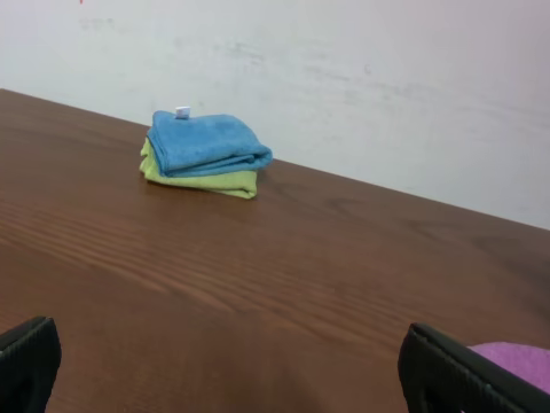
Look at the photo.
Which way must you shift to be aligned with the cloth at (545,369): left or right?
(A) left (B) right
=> B
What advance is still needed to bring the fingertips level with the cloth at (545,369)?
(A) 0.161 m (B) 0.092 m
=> A
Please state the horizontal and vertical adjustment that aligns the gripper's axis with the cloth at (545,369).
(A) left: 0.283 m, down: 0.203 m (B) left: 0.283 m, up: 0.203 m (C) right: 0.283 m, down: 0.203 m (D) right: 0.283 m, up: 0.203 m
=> C
